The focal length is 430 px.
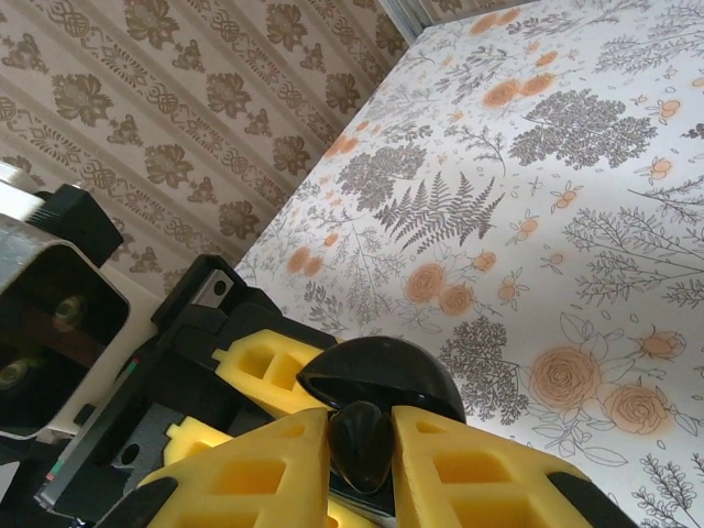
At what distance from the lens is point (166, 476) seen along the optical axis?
0.210 ft

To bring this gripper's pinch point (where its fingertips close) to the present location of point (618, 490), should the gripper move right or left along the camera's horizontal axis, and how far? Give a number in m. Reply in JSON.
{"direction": "right", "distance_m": 0.132}

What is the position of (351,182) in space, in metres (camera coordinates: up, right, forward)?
(0.109, -0.005, 0.574)

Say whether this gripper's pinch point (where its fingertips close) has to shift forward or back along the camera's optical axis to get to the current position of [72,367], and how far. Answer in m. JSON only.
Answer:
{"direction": "forward", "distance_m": 0.023}

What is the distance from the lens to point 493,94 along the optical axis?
0.475m

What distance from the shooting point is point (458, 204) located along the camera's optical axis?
41.2 centimetres

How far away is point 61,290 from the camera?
10.3 cm

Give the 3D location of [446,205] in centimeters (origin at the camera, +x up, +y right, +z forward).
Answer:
(5.8, 8.9, 42.4)

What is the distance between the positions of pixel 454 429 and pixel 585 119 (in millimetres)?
374

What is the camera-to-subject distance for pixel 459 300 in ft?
1.139

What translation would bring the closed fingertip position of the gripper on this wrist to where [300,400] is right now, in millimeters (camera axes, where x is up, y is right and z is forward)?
(-5, -17, 33)

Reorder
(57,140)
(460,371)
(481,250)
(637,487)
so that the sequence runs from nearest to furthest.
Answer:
(637,487) → (460,371) → (481,250) → (57,140)

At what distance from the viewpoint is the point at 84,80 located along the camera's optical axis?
0.565m

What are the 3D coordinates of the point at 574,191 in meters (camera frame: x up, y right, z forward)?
(0.056, 0.171, 0.332)

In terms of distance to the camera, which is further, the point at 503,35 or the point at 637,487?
the point at 503,35

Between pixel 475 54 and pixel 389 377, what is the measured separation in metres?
0.561

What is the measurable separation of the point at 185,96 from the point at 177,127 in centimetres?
4.6

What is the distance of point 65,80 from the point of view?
1.822 feet

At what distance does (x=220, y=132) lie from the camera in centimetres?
66.8

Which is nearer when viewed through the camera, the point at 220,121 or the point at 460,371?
the point at 460,371

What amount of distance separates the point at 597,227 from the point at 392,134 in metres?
0.334

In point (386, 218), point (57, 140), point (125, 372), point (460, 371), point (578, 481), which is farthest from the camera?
point (57, 140)

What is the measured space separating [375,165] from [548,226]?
0.277 m

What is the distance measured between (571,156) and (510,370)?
0.621ft

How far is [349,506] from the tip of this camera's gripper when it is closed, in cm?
2.9

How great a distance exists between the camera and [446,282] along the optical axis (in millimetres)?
368

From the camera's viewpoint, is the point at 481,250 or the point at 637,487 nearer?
the point at 637,487
